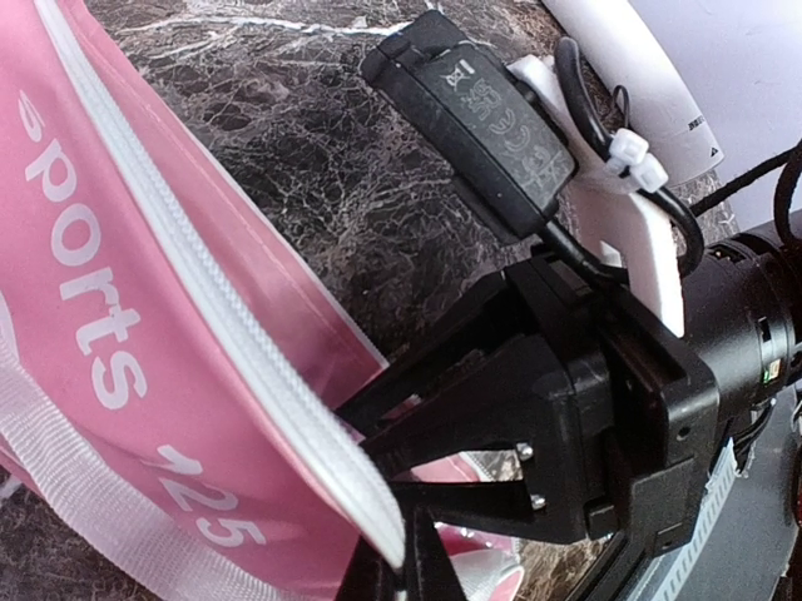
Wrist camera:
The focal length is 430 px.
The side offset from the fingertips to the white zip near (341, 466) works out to 0.011 m left.
